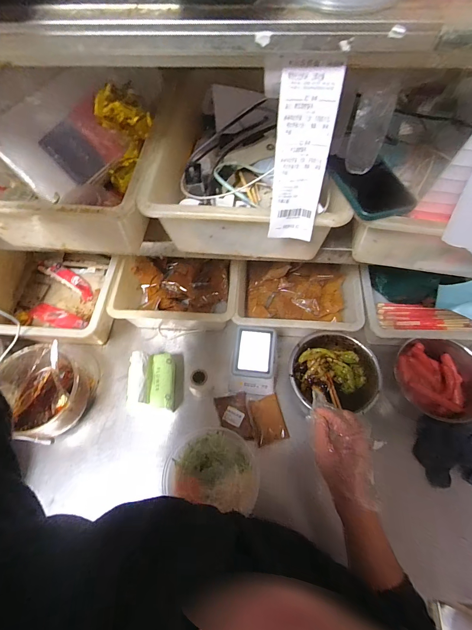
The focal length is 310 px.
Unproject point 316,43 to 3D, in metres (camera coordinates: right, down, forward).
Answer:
(0.066, -0.222, 0.256)

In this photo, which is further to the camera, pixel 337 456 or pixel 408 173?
pixel 408 173

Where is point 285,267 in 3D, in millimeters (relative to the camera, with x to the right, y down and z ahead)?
(118, -112, 746)

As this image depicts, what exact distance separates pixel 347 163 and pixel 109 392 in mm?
634

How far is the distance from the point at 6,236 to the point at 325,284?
0.635 meters

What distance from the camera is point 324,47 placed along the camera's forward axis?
0.259 metres

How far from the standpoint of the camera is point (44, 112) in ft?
1.683

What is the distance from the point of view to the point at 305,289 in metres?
0.771

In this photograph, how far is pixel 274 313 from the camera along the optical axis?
75.1 centimetres

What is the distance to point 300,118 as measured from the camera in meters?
0.312

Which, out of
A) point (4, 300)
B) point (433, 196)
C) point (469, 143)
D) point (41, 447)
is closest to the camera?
point (469, 143)

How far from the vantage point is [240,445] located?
57.9 centimetres

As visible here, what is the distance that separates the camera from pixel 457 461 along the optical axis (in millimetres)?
613

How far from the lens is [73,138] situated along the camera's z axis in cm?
52.3

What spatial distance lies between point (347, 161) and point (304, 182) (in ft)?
0.229

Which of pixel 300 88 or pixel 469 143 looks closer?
pixel 300 88

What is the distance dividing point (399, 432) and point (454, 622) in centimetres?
76.1

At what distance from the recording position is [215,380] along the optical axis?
0.706 meters

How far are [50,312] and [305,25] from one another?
2.554ft

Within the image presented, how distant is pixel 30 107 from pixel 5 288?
1.479 ft

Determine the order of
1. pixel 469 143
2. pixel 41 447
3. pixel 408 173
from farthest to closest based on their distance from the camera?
pixel 41 447, pixel 408 173, pixel 469 143

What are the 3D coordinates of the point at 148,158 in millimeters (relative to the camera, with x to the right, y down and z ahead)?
(-124, -222, 447)

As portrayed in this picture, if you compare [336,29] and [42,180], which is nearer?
[336,29]
